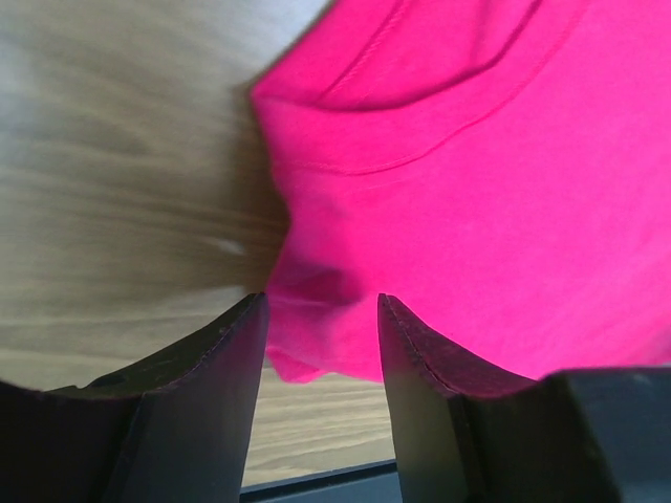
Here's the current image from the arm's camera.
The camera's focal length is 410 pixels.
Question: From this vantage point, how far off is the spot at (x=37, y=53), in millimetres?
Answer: 95 mm

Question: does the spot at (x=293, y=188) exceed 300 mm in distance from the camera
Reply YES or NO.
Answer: NO

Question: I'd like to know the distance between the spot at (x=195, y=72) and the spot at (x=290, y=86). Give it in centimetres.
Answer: 2.7 cm

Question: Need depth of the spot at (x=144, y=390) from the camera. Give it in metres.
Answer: 0.068 m

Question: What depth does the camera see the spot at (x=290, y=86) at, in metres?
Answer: 0.124 m

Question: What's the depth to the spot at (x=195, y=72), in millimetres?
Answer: 112 mm

